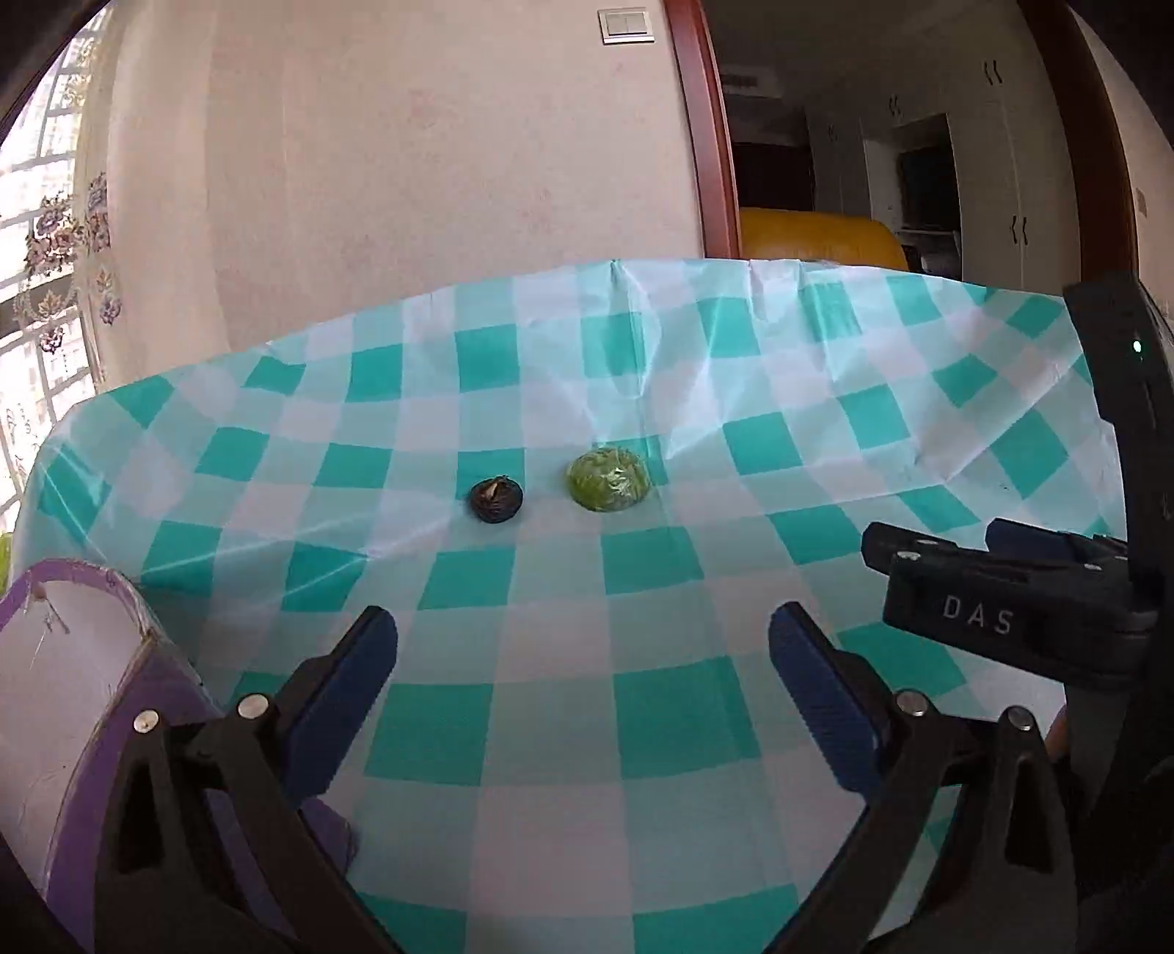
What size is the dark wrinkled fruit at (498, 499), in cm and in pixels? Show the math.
Physical size ≈ 4.1 cm
Edge pixels: (470, 508), (523, 492)
Size in the image = √((523 - 470)² + (508 - 492)²) = 55 px
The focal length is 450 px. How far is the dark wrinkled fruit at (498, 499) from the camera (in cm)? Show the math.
Distance from the camera = focal length · physical size / size in the image = 450 · 4.1 / 55 = 33.5 cm
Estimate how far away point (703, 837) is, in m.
0.122
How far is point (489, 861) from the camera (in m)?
0.121
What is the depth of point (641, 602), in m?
0.241
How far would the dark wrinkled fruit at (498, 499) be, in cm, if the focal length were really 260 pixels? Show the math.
Distance from the camera = focal length · physical size / size in the image = 260 · 4.1 / 55 = 19.4 cm
